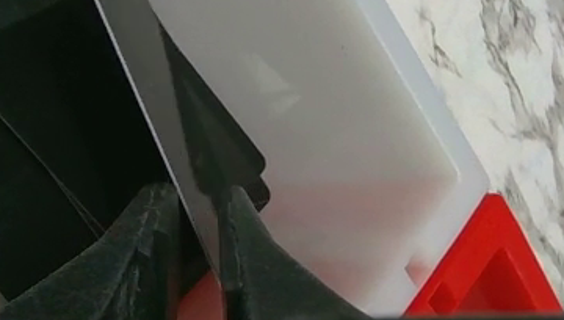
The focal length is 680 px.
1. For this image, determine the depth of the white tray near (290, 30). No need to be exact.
The white tray near (290, 30) sits about 17cm away.
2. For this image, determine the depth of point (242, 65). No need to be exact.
Point (242, 65) sits about 19cm away.
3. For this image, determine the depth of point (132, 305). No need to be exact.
Point (132, 305) sits about 9cm away.
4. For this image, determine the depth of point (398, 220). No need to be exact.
Point (398, 220) sits about 17cm away.
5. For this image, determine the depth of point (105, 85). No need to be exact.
Point (105, 85) sits about 17cm away.
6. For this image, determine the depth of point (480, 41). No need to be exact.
Point (480, 41) sits about 31cm away.
